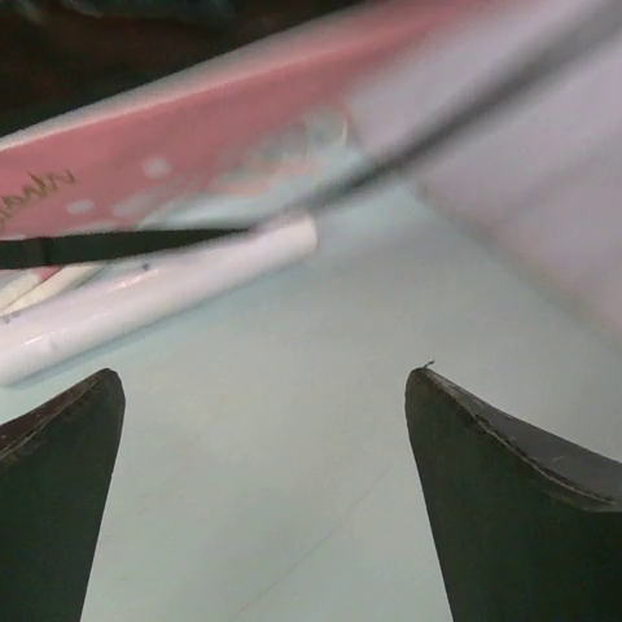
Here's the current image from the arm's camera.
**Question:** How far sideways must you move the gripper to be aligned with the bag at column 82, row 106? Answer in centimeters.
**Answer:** 8.5 centimeters to the left

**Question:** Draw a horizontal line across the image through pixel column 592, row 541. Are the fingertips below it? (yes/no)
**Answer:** no

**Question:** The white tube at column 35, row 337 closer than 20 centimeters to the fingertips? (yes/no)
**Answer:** no

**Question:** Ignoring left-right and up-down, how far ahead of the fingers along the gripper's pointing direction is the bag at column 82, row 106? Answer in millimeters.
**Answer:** about 162 millimeters

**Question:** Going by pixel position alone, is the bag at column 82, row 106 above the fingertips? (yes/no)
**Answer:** yes

